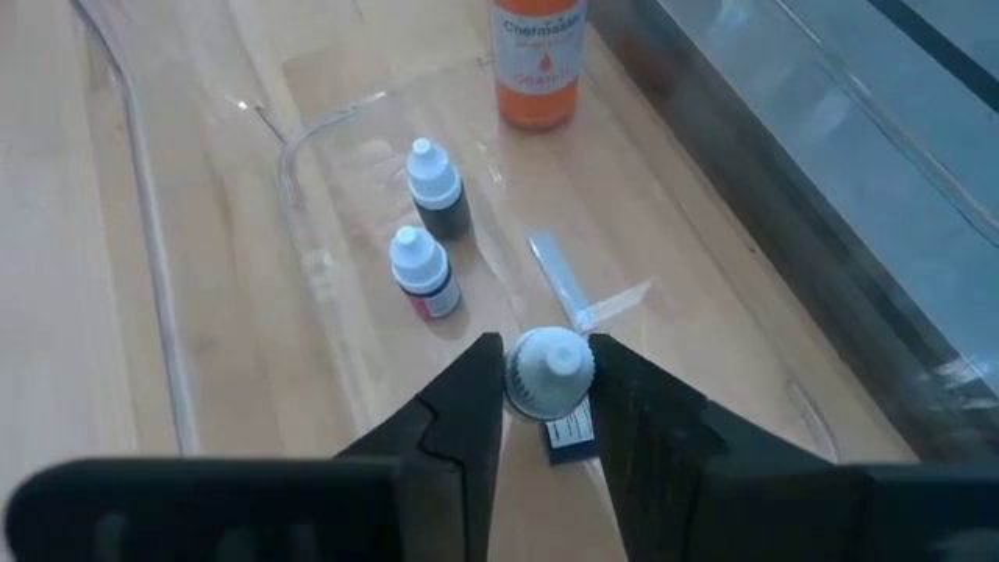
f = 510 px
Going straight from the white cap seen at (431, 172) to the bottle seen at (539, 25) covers 5.8 cm.
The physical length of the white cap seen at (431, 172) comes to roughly 2.4 cm.
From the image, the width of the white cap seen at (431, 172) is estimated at 1.6 cm.
